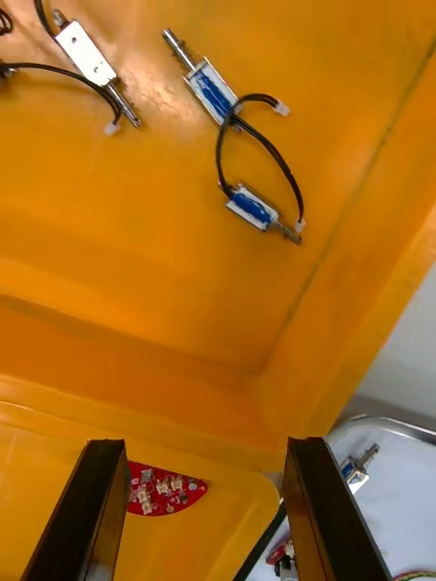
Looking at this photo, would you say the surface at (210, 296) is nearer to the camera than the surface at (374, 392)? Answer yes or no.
Yes
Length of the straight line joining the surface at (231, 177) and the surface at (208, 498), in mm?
Approximately 233 mm.
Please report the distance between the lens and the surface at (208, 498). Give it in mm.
Around 268 mm.
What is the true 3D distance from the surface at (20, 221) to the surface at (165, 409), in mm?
My estimate is 139 mm.
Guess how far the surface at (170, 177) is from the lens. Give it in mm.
The depth is 207 mm.
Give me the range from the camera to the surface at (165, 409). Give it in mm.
Maybe 194 mm.
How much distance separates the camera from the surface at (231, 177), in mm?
Looks like 208 mm.
